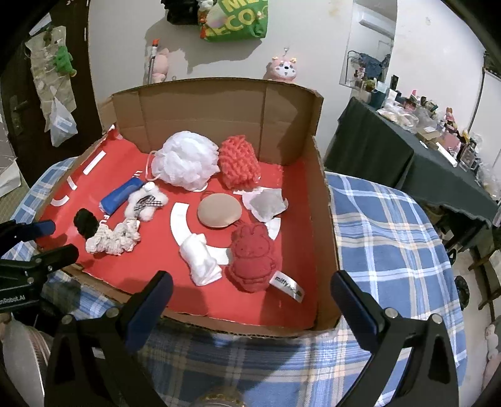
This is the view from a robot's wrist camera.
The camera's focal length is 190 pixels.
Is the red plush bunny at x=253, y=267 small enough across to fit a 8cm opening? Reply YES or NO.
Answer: YES
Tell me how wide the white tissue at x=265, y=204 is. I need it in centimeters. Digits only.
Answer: 5.1
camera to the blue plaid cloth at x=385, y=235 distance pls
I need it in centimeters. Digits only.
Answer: 22.5
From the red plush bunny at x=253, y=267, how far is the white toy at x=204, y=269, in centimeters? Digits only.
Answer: 4.4
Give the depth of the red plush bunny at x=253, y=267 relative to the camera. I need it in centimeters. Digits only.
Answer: 16.2
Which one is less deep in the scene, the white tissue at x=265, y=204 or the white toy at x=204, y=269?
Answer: white toy
